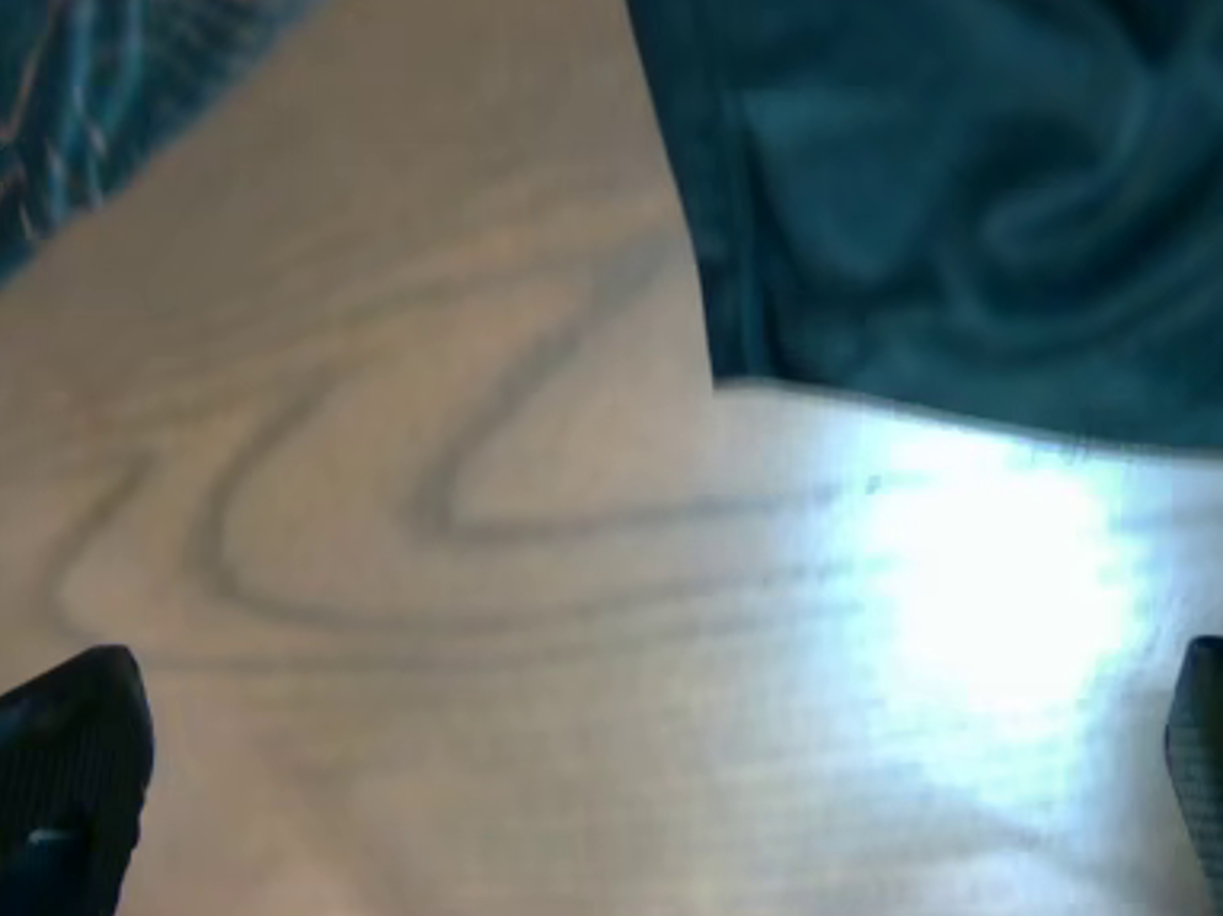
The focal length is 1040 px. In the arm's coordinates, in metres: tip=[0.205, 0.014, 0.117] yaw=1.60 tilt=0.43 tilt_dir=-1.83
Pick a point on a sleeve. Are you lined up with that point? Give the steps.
Sleeve: pixel (1141, 196)
Where the gripper would land: (914, 342)
Offset right in the picture ≈ 0.038 m
Offset up in the picture ≈ 0.032 m
Picture right, in the arm's axes = (cos(yaw), sin(yaw)) = (cos(1.60), sin(1.60)) = (-0.029, 1.000)
Picture up, in the arm's axes = (-sin(yaw), cos(yaw)) = (-1.000, -0.029)
Move = offset right × picture right + offset up × picture up = 0.038 × (-0.029, 1.000) + 0.032 × (-1.000, -0.029) = (-0.033, 0.037) m
Goal = tip + move = (0.205, 0.014) + (-0.033, 0.037) = (0.172, 0.051) m
Distance to move = √((-0.033)² + 0.037²) = 0.050 m
Lined up (within 0.02 m)? 0.050 ≥ 0.02, so no
